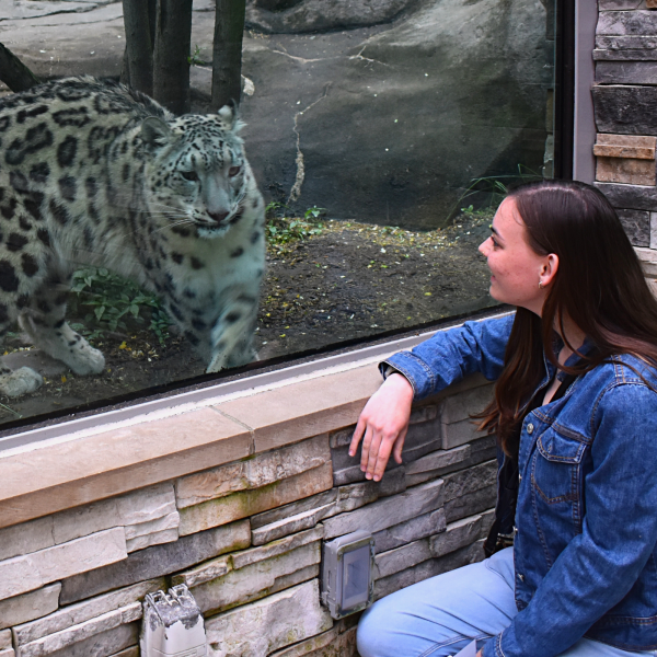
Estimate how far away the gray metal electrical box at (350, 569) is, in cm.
227.3
